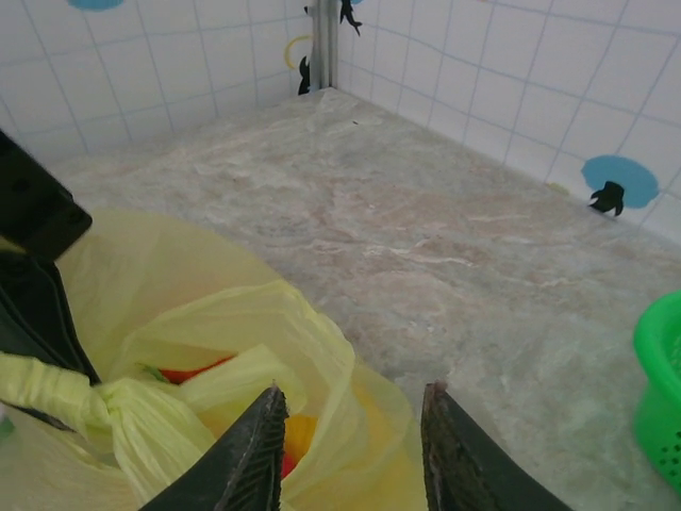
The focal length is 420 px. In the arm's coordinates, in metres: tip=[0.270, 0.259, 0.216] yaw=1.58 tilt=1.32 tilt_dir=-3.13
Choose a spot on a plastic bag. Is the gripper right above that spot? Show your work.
Plastic bag: pixel (204, 306)
Going straight down, the gripper lands: below the picture
Offset right in the picture ≈ -0.065 m
Offset up in the picture ≈ 0.075 m
Picture right, in the arm's axes = (cos(yaw), sin(yaw)) = (cos(1.58), sin(1.58)) = (-0.009, 1.000)
Picture up, in the arm's axes = (-sin(yaw), cos(yaw)) = (-1.000, -0.009)
Move = offset right × picture right + offset up × picture up = -0.065 × (-0.009, 1.000) + 0.075 × (-1.000, -0.009) = (-0.074, -0.066) m
Goal = tip + move = (0.270, 0.259) + (-0.074, -0.066) = (0.196, 0.193) m
Length of the move = √((-0.074)² + (-0.066)²) = 0.099 m
Lined up (within 0.02 m)? 0.099 ≥ 0.02, so no
